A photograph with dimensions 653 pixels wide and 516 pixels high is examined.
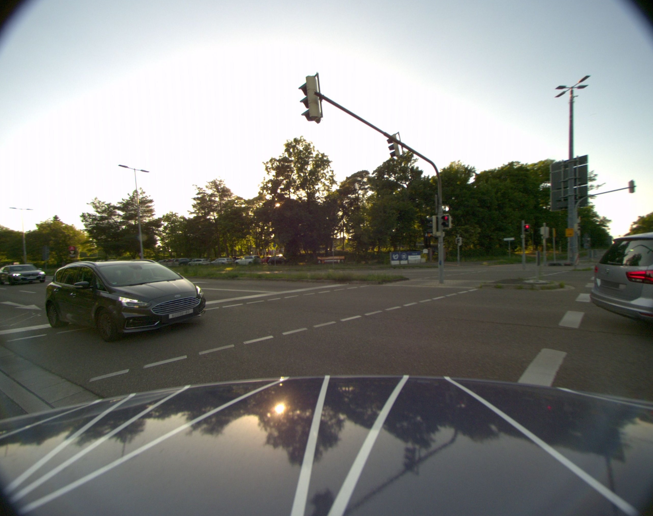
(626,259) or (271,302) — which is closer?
(626,259)

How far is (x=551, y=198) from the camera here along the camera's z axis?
809 inches

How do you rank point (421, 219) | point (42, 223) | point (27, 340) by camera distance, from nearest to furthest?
point (27, 340), point (421, 219), point (42, 223)

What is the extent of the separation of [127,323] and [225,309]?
3278 millimetres

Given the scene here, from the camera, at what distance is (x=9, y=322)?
7394 mm

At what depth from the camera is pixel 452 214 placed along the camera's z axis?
32.2 m

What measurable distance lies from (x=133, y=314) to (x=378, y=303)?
6112 mm

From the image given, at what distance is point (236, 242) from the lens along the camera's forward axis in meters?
59.5

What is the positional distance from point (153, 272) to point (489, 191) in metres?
41.1

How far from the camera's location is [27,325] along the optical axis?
6872 millimetres

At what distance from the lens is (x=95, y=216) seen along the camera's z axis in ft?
136

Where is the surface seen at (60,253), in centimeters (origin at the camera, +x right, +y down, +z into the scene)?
(-7079, -106, 6235)

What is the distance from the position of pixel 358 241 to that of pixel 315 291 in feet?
63.9

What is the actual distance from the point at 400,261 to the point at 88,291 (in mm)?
28484

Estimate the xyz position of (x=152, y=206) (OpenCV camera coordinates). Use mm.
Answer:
(-35004, -10250, 46981)

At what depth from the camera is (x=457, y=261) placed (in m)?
31.3

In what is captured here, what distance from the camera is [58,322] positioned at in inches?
211

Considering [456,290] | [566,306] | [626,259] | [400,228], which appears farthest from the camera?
[400,228]

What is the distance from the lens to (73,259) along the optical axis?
64.2 meters

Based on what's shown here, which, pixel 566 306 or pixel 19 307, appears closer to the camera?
pixel 566 306

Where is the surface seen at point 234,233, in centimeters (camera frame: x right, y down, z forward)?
(-2041, -542, 5173)

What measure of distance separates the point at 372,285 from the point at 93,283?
936 cm

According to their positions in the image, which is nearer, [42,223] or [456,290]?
[456,290]
